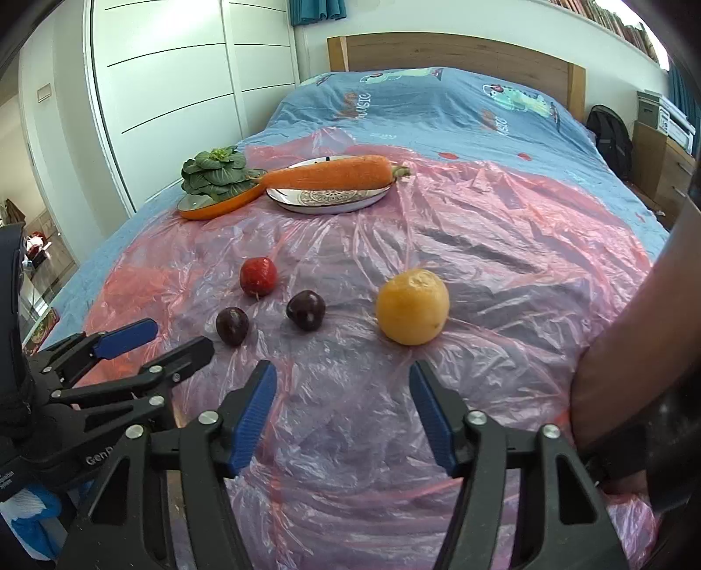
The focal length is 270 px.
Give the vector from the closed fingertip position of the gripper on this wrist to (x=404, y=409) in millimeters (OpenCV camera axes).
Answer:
(35, 31, 17)

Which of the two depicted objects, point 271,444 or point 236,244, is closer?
point 271,444

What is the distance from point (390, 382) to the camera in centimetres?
16.0

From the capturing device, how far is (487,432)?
0.209 feet

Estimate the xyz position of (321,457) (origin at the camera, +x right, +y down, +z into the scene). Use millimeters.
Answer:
(-11, 91, 130)

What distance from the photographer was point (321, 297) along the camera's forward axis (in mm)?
199

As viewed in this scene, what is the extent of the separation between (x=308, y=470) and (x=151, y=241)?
0.374 m

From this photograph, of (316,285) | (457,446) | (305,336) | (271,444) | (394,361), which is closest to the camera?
(457,446)

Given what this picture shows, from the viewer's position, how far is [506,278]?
0.194 meters

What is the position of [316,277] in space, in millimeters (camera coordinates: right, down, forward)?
(-22, -14, 230)

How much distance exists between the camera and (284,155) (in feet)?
1.542

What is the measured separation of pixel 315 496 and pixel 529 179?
0.503 meters

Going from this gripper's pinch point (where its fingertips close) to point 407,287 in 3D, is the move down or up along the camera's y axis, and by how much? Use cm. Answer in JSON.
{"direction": "up", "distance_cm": 4.1}

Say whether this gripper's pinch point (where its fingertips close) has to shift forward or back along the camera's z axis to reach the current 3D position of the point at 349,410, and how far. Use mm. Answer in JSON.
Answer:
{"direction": "forward", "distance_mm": 21}

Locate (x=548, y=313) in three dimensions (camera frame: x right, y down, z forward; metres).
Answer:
(0.162, 0.015, 0.166)

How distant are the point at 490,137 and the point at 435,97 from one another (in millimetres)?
286

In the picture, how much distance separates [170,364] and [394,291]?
141 mm

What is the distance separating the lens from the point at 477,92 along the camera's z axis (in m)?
0.724

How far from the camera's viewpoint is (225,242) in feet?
0.934

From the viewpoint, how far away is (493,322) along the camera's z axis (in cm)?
17.6

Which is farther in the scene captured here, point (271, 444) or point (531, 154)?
point (531, 154)

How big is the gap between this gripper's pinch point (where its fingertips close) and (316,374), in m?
0.046

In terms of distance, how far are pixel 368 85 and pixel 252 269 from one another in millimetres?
1055

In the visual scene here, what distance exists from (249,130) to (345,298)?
1.359 m

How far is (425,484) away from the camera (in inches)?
4.42

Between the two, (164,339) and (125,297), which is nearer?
(164,339)

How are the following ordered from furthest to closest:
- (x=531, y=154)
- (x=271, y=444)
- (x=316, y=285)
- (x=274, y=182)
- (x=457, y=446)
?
(x=531, y=154) → (x=274, y=182) → (x=316, y=285) → (x=271, y=444) → (x=457, y=446)
